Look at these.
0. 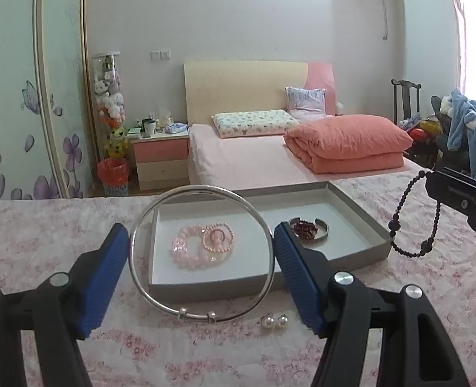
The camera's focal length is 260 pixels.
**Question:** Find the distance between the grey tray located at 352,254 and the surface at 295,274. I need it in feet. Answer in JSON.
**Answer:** {"estimate_ft": 0.8}

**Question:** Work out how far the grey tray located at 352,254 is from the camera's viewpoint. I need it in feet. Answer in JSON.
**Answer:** {"estimate_ft": 1.0}

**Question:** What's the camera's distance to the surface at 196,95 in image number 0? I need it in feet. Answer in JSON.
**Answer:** {"estimate_ft": 6.9}

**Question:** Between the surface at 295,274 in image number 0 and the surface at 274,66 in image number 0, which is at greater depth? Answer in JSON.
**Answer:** {"estimate": "surface at 274,66 in image number 0"}

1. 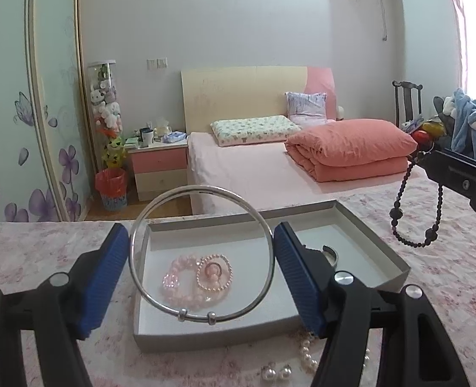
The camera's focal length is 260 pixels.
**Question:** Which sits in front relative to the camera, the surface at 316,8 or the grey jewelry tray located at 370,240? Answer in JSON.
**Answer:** {"estimate": "grey jewelry tray located at 370,240"}

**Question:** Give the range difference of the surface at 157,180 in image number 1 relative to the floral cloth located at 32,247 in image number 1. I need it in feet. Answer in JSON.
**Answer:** {"estimate_ft": 5.4}

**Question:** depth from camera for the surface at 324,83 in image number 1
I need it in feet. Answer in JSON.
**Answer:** {"estimate_ft": 7.5}

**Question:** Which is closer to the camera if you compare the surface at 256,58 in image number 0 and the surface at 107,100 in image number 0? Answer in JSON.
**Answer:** {"estimate": "surface at 107,100 in image number 0"}

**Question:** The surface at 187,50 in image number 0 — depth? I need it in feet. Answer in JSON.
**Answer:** {"estimate_ft": 6.5}

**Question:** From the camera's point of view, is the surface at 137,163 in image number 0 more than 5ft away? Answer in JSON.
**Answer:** {"estimate": true}

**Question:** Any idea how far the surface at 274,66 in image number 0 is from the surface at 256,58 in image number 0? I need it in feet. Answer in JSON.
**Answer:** {"estimate_ft": 0.6}

